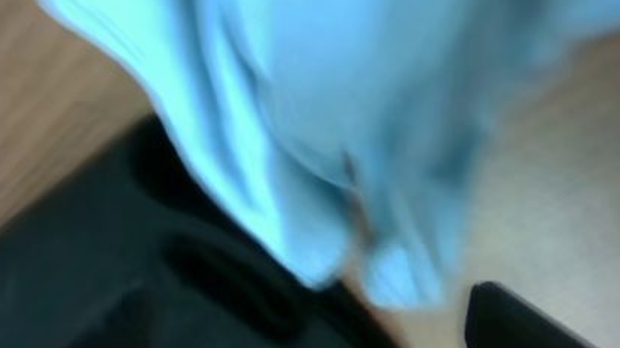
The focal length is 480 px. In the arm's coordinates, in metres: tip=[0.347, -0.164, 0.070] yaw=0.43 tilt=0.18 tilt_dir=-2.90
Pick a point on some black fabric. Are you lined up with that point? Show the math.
Black fabric: at (46, 311)
Where the gripper would land: (347, 154)
Gap right in the picture ≈ -0.142 m
Gap up in the picture ≈ -0.099 m
Picture right, in the arm's axes = (cos(yaw), sin(yaw)) = (cos(0.43), sin(0.43)) = (0.909, 0.417)
Picture up, in the arm's axes = (-sin(yaw), cos(yaw)) = (-0.417, 0.909)
Move = gap right * picture right + gap up * picture up = -0.142 * (0.909, 0.417) + (-0.099) * (-0.417, 0.909) = (-0.088, -0.149) m
New position = tip + move = (0.347, -0.164) + (-0.088, -0.149) = (0.259, -0.313) m
Distance to move = sqrt((-0.088)^2 + (-0.149)^2) = 0.173 m
Lined up (within 0.02 m)? 0.173 >= 0.02, so no
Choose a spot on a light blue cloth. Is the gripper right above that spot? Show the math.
Light blue cloth: at (333, 5)
Where the gripper would land: (347, 154)
Gap right in the picture ≈ -0.006 m
Gap up in the picture ≈ 0.048 m
Picture right, in the arm's axes = (cos(yaw), sin(yaw)) = (cos(0.43), sin(0.43)) = (0.909, 0.417)
Picture up, in the arm's axes = (-sin(yaw), cos(yaw)) = (-0.417, 0.909)
Move = gap right * picture right + gap up * picture up = -0.006 * (0.909, 0.417) + 0.048 * (-0.417, 0.909) = (-0.025, 0.041) m
New position = tip + move = (0.347, -0.164) + (-0.025, 0.041) = (0.322, -0.123) m
Distance to move = sqrt((-0.025)^2 + 0.041^2) = 0.048 m
Lined up (within 0.02 m)? 0.048 >= 0.02, so no
